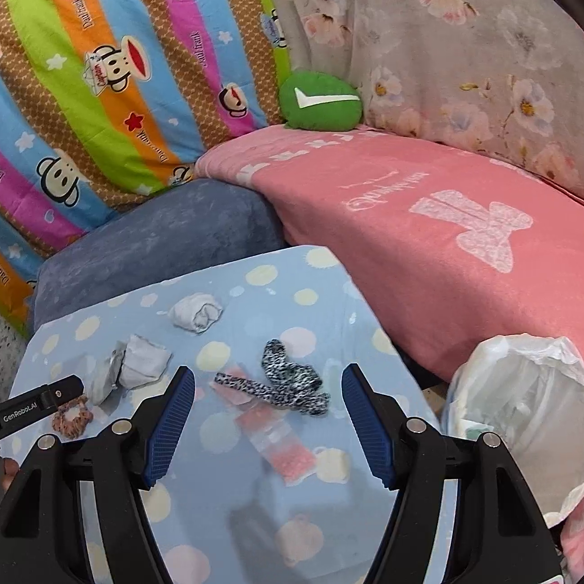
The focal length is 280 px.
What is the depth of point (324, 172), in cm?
61.0
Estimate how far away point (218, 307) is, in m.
0.385
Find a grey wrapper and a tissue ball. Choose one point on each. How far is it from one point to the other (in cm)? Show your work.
Grey wrapper: at (132, 369), depth ≈ 30.9 cm
Tissue ball: at (197, 312), depth ≈ 35.5 cm
Difference across the image ≈ 10.3 cm
Depth difference = 35.5 − 30.9 = 4.6 cm
Straight-line distance = √(difference across the image² + depth difference²) = √(10.3² + 4.6²) = 11.3 cm
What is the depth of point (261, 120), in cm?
97.3
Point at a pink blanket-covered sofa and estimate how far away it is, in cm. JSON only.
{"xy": [446, 234], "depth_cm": 36.3}
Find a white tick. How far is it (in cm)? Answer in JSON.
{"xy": [308, 100], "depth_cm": 91.3}
